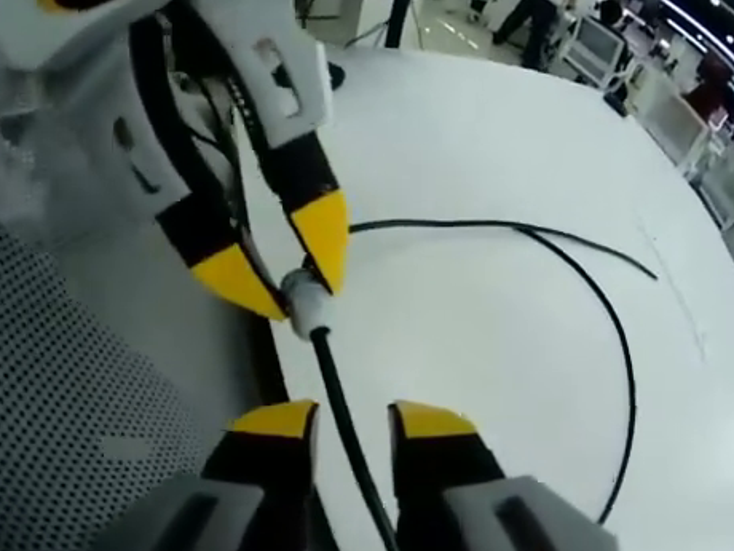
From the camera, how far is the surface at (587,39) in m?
1.798 m
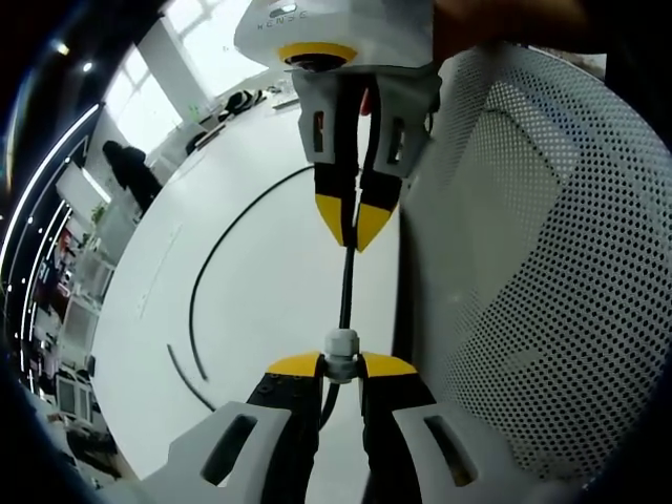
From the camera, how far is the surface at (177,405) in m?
0.221 m
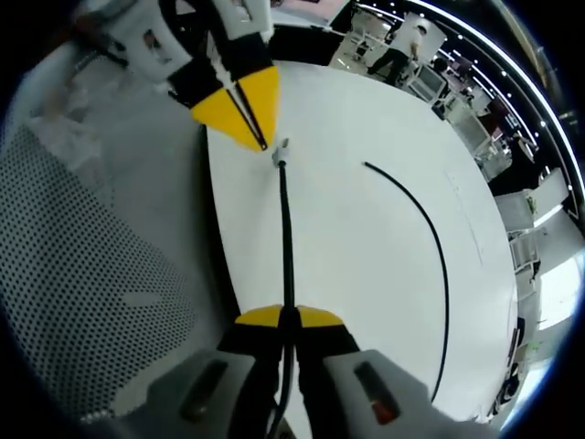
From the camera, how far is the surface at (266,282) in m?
0.190 m
